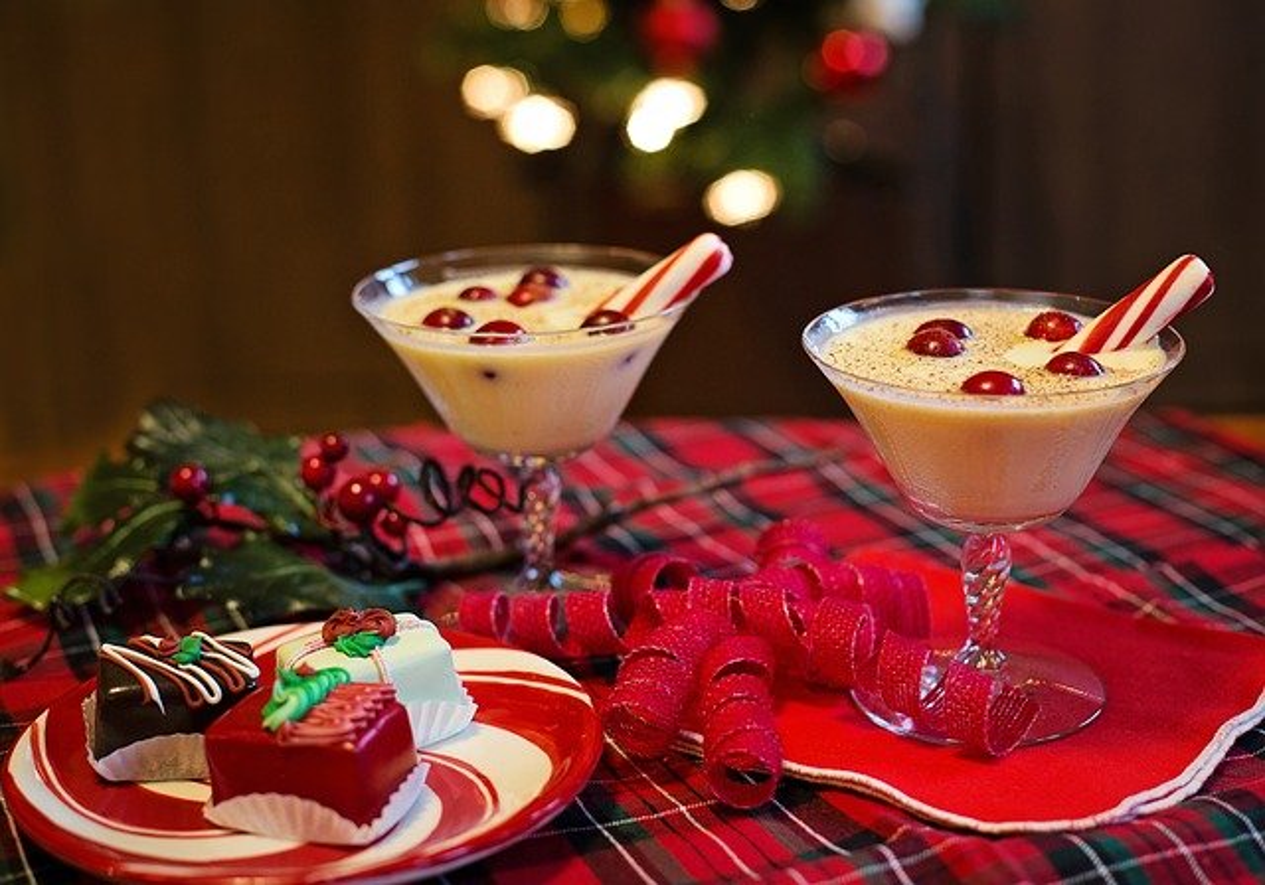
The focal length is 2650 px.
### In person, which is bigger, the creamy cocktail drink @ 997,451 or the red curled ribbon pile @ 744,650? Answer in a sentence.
That would be the red curled ribbon pile.

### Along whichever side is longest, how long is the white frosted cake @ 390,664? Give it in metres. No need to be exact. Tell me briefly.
Looks like 0.05 metres.

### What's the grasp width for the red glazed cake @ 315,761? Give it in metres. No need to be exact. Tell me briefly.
Probably around 0.04 metres.

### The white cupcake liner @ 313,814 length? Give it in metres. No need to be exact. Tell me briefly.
Roughly 0.05 metres at its longest.

